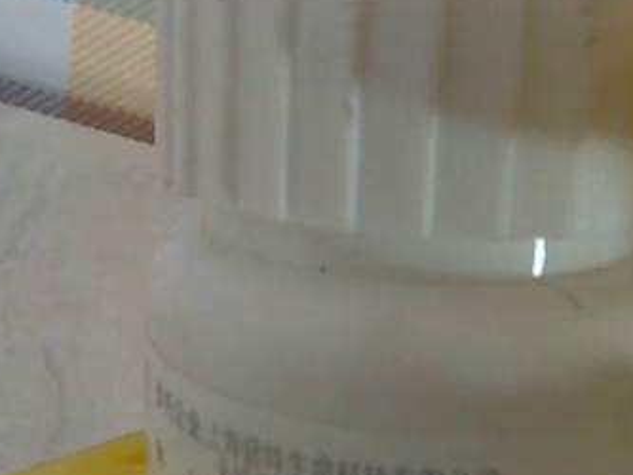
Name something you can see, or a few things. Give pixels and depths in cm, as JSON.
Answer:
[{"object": "ribbed white cap", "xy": [424, 94], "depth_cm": 3.8}, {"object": "small white bottle", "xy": [415, 377], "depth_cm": 4.7}]

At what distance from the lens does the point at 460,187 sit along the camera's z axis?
0.043 metres

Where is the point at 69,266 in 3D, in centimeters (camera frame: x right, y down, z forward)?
(-15.3, 1.7, 48.3)

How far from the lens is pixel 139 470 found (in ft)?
0.252

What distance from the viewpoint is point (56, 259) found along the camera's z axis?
19.10 inches

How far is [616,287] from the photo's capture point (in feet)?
0.164

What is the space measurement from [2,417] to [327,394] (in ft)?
1.236

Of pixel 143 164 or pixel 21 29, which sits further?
pixel 21 29

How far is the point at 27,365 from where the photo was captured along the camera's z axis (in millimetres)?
413

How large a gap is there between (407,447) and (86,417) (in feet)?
1.228

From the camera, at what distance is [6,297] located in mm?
450

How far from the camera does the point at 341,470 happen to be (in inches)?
1.94

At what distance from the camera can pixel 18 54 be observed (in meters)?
0.674

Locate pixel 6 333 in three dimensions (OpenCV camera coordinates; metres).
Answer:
(-0.167, 0.051, 0.427)

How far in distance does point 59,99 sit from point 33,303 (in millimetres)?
299

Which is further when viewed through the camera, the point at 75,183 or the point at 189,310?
the point at 75,183

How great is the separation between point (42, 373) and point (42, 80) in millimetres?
360

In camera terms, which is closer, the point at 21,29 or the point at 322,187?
the point at 322,187
